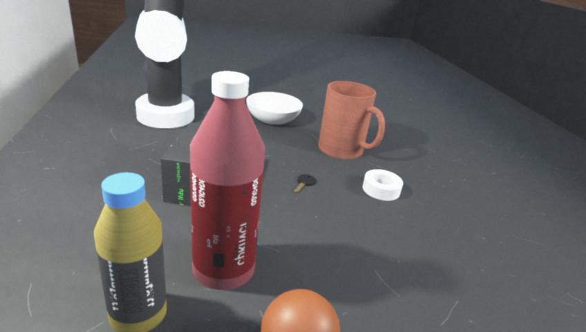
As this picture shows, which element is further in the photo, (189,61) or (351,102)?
(189,61)

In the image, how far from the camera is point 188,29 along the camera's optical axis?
1396 millimetres

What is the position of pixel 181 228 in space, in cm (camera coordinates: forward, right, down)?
(48.5, -13.5, 7.6)

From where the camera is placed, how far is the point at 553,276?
485 millimetres

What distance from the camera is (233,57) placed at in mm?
1158

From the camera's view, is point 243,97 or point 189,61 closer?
point 243,97

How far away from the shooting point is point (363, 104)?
642mm

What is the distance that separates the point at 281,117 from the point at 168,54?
0.731 ft

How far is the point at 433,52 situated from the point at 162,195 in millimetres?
1292

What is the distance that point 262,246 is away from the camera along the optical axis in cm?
47.3

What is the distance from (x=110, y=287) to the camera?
1.076ft

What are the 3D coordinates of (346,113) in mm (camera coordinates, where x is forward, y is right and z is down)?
(648, 87, -84)

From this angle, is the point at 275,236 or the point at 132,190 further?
the point at 275,236

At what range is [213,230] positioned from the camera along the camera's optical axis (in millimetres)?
372

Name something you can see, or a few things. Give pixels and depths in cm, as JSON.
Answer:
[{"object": "bottle", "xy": [130, 256], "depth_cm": 31.1}, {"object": "key", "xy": [305, 181], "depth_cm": 60.3}, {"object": "bowl", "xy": [273, 105], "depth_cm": 82.9}]

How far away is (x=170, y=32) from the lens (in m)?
0.636

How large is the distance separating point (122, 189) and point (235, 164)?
9.0 centimetres

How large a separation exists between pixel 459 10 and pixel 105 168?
125.9cm
